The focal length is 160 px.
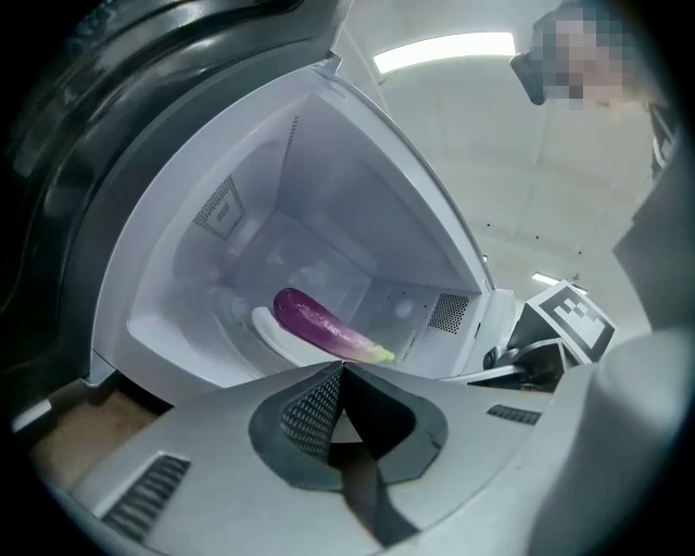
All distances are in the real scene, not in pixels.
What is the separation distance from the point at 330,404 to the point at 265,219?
12.08 inches

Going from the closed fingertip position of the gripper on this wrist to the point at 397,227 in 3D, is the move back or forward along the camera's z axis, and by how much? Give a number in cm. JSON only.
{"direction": "forward", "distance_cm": 6.4}

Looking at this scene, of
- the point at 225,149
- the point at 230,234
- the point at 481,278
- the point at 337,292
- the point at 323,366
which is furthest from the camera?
the point at 337,292

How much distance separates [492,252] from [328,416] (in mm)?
4638

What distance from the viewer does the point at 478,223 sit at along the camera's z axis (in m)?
2.816

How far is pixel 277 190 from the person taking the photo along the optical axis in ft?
0.687

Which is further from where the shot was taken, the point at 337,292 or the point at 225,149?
the point at 337,292

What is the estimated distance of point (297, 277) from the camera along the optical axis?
33.6cm

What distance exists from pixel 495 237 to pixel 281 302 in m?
4.293

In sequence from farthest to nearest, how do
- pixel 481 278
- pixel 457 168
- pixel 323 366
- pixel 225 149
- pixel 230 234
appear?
pixel 457 168
pixel 230 234
pixel 481 278
pixel 323 366
pixel 225 149

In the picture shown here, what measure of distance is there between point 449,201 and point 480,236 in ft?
13.676

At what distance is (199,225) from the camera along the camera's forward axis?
0.121 meters

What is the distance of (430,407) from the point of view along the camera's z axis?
4.9cm

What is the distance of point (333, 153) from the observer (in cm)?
11.6

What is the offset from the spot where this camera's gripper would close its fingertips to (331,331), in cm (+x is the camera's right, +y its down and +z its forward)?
(-2.6, 0.8, 7.1)

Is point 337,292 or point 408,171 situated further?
point 337,292

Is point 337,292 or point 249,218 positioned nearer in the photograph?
point 249,218

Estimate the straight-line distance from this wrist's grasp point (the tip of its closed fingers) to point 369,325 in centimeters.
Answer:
22.4

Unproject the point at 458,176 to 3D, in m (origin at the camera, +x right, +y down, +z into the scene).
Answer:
(1.932, -1.771, 2.260)

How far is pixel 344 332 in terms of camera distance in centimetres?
18.7

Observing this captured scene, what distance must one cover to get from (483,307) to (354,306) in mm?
269

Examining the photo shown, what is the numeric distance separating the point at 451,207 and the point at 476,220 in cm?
388.3

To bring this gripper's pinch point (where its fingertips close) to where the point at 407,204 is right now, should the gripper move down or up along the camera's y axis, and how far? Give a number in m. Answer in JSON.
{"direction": "up", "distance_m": 0.117}

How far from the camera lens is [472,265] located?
6.45 inches

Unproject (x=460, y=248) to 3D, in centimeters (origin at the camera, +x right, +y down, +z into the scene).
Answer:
(11.7, -3.1, 14.8)

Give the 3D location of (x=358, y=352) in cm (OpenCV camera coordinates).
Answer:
(1.3, 8.9, 18.5)

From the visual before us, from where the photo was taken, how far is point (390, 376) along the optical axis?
80 millimetres
